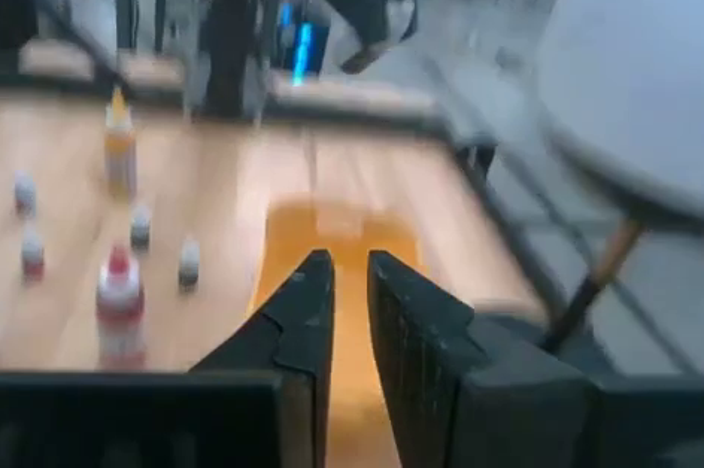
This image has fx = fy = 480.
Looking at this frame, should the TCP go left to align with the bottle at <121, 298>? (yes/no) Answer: yes
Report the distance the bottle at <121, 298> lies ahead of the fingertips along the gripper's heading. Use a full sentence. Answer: In the pointing direction, the distance still to close between the jaws and the bottle at <121, 298> is 189mm.
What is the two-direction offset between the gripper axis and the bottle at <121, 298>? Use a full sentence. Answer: To line the gripper up with the bottle at <121, 298> in its own frame, it should move 129mm to the left and 126mm down.
